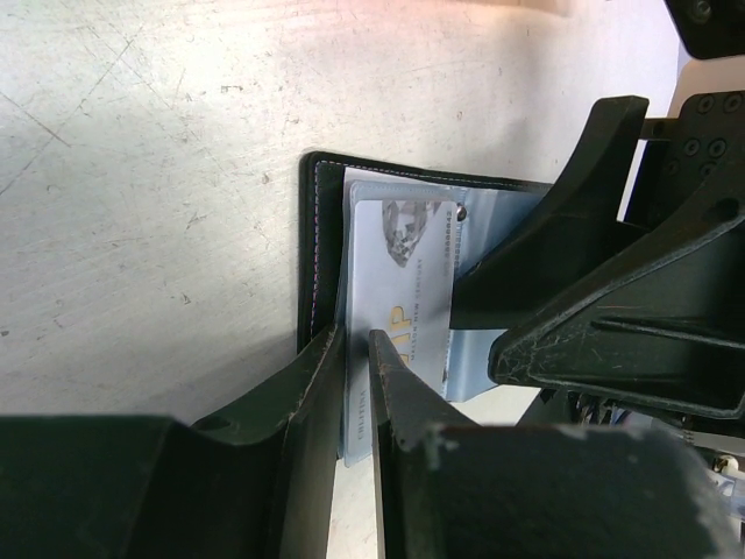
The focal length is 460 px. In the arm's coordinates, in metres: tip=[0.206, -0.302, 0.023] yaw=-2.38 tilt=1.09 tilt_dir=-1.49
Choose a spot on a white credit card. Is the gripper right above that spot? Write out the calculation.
White credit card: pixel (402, 239)
Going straight down, the gripper lands at: (354, 337)
Gap right in the picture ≈ 0.018 m
Gap up in the picture ≈ 0.032 m
Picture right, in the arm's axes = (cos(yaw), sin(yaw)) = (cos(-2.38), sin(-2.38)) = (-0.724, -0.690)
Picture up, in the arm's axes = (-sin(yaw), cos(yaw)) = (0.690, -0.724)
Move = gap right × picture right + gap up × picture up = 0.018 × (-0.724, -0.690) + 0.032 × (0.690, -0.724) = (0.009, -0.036) m
Target = tip + move = (0.206, -0.302) + (0.009, -0.036) = (0.215, -0.338) m
Length of the move = √(0.009² + (-0.036)²) = 0.037 m
Lined up (within 0.02 m)? 0.037 ≥ 0.02, so no
